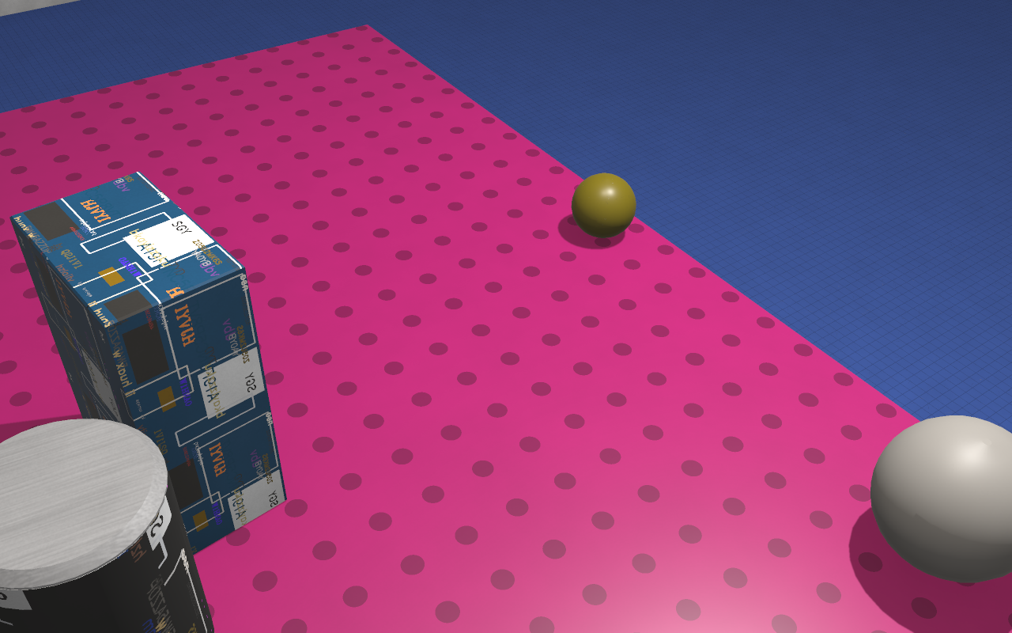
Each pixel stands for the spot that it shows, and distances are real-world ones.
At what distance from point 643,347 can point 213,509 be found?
0.257m

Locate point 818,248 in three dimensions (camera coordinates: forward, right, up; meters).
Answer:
(1.710, 0.559, 0.121)

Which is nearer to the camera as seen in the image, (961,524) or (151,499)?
(151,499)

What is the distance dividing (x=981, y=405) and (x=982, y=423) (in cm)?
111.5

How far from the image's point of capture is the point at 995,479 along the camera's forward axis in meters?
0.398

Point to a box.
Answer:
(160, 343)

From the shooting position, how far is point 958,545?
1.317 feet

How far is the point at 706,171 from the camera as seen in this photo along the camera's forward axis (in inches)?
74.86

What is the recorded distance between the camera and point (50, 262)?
371 millimetres

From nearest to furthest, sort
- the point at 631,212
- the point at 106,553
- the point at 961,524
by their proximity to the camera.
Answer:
the point at 106,553, the point at 961,524, the point at 631,212

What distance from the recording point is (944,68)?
2299mm

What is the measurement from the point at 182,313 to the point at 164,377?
1.14 inches

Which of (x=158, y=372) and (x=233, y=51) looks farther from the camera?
(x=233, y=51)

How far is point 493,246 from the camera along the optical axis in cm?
63.2

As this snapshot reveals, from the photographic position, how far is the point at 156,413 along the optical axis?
1.250 feet

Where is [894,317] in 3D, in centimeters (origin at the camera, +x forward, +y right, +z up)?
(156.7, 63.7, -0.2)

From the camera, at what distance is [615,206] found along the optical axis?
0.614 m

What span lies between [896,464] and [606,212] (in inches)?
10.12
